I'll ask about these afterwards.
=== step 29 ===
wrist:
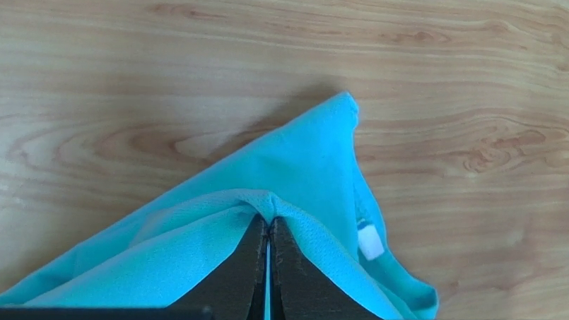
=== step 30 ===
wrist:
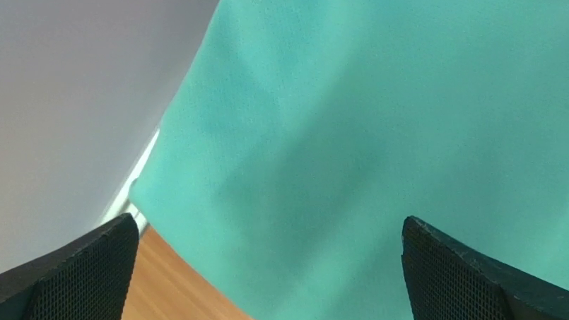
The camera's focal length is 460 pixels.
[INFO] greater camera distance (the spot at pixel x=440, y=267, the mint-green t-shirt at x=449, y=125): the mint-green t-shirt at x=449, y=125
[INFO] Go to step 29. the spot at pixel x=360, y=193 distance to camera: 28.6 cm
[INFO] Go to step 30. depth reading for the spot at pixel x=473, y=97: 20.8 cm
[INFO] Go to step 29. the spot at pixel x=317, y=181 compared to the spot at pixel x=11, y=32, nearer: the spot at pixel x=11, y=32
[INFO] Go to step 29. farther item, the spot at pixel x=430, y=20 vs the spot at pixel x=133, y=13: the spot at pixel x=430, y=20
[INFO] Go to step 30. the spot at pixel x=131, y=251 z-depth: 14.3 cm
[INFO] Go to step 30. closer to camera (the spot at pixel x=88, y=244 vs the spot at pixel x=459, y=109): the spot at pixel x=88, y=244
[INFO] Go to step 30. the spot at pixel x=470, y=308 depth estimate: 9.9 cm
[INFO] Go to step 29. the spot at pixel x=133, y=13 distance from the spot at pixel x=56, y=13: 3.4 cm
